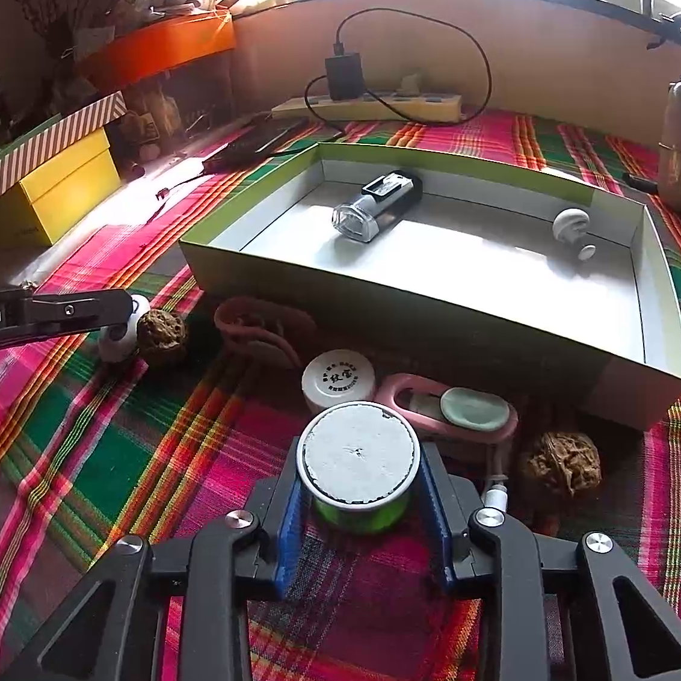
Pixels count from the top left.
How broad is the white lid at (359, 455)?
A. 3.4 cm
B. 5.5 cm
A
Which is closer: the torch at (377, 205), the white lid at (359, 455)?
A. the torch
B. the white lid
B
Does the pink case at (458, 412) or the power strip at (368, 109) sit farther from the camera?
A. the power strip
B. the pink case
A
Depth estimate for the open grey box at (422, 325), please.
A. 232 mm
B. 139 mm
B
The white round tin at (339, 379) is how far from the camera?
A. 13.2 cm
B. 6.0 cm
A
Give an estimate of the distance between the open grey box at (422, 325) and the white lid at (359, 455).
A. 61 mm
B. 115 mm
A
